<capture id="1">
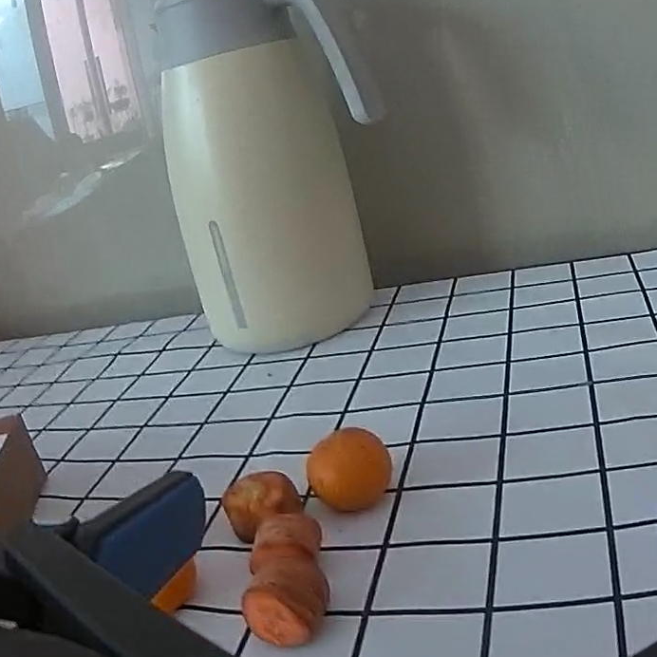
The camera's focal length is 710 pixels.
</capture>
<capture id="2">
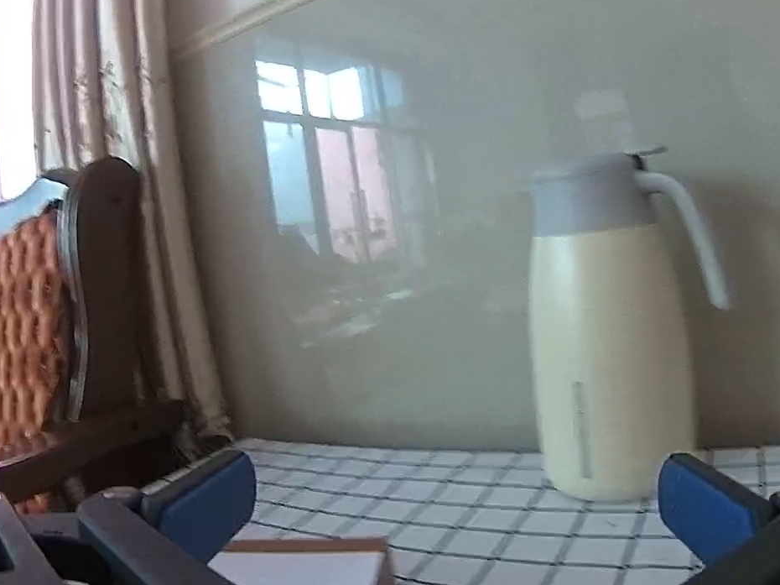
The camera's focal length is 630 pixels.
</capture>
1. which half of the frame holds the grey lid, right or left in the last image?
right
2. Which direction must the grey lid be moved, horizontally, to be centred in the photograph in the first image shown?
right
